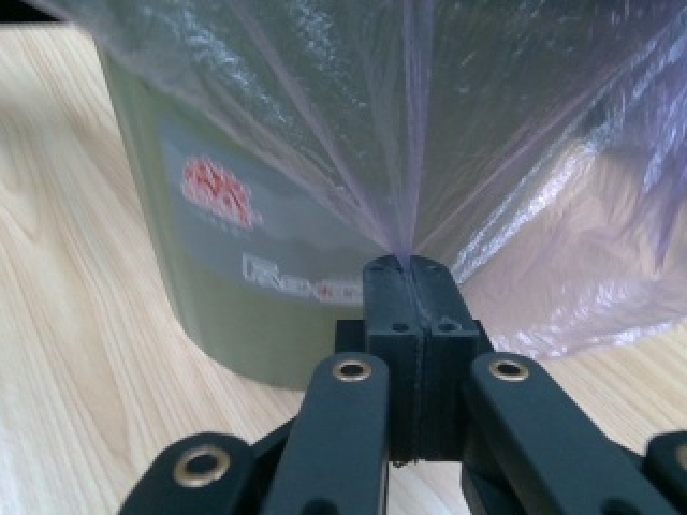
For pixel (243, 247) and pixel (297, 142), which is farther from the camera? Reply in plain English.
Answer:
Pixel (243, 247), by depth.
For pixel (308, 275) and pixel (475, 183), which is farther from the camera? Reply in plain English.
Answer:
Pixel (308, 275), by depth.
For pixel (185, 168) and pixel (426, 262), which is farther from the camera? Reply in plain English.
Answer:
Pixel (185, 168), by depth.
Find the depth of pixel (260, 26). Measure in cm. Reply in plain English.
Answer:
It's roughly 8.6 centimeters from the lens.
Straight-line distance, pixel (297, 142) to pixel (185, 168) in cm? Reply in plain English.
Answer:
I'd say 5.7 centimeters.
